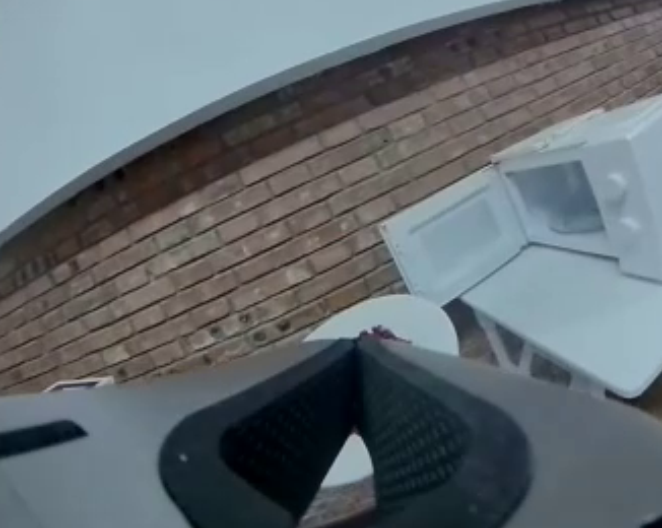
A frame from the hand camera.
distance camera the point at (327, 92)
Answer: Roughly 77.4 centimeters.
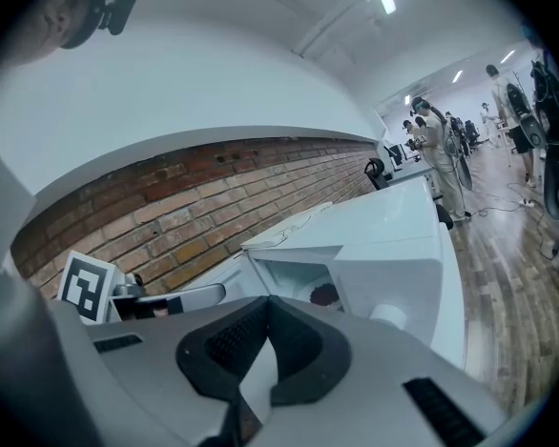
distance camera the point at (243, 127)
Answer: Roughly 51.2 centimeters.
